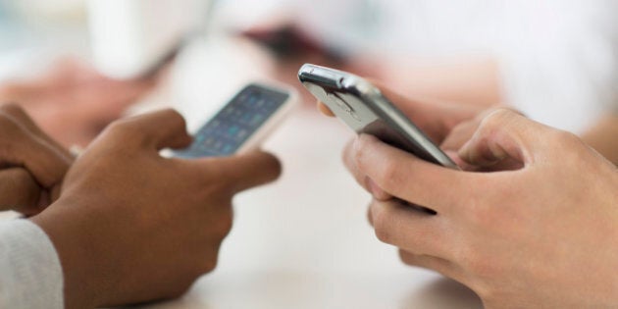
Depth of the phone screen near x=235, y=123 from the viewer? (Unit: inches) Its depth is about 27.2in.
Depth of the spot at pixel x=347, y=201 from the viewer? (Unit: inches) Its depth is about 27.6in.
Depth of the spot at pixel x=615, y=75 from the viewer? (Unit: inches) Its depth is about 29.9in.
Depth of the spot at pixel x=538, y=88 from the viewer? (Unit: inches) Its depth is about 32.7in.
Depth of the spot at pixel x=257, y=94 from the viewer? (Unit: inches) Its depth is about 28.3in.
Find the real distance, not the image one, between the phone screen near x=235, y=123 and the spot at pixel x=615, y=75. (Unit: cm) Estimated: 25.4cm.
